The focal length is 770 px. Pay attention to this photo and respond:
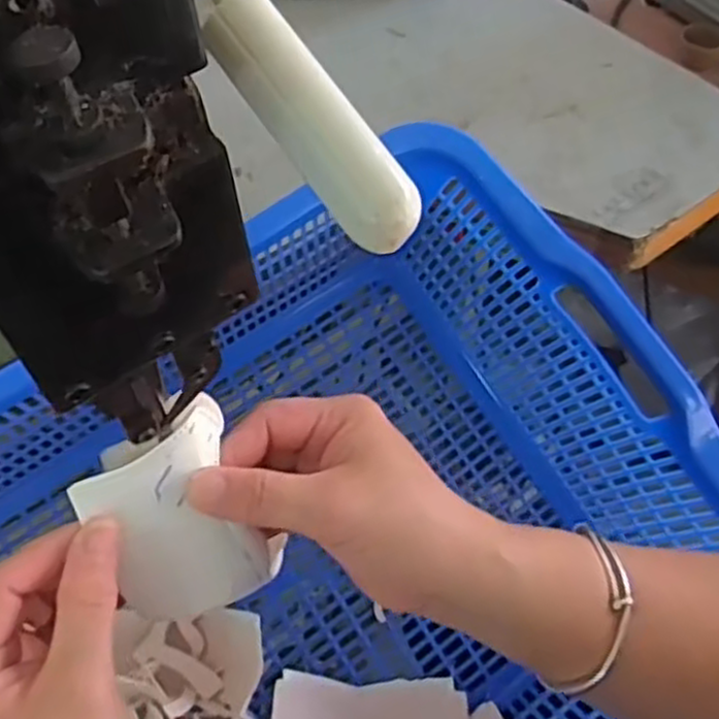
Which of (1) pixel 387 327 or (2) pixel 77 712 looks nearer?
(2) pixel 77 712

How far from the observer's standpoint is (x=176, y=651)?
55.2 cm

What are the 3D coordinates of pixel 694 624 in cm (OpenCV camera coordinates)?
(14.1, 10.7, 34.9)

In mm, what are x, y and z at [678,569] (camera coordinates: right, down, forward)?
(139, 88, 359)

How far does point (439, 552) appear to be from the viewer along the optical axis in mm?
309

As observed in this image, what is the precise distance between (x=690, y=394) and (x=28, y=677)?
373 millimetres

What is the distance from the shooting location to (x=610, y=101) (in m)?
0.589

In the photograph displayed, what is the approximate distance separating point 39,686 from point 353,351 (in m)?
0.377

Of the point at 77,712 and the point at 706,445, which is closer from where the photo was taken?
the point at 77,712

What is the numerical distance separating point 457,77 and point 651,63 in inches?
6.34

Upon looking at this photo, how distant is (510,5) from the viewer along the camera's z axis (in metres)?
0.685

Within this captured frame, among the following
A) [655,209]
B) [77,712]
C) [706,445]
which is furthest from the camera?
[655,209]

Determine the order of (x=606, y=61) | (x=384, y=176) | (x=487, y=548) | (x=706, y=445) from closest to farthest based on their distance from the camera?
(x=384, y=176)
(x=487, y=548)
(x=706, y=445)
(x=606, y=61)

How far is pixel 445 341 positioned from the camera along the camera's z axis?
63.5 cm

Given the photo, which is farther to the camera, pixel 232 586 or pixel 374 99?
pixel 374 99

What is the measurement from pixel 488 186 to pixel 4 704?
385 millimetres

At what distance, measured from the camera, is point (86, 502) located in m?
0.304

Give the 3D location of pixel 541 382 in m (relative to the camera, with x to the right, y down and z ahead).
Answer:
(0.136, 0.012, 0.589)

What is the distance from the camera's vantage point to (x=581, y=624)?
12.91 inches

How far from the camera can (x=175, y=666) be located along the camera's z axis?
546 millimetres

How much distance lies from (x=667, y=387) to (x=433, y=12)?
422mm

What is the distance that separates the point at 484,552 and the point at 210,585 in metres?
0.111

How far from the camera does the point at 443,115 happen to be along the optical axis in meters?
0.627
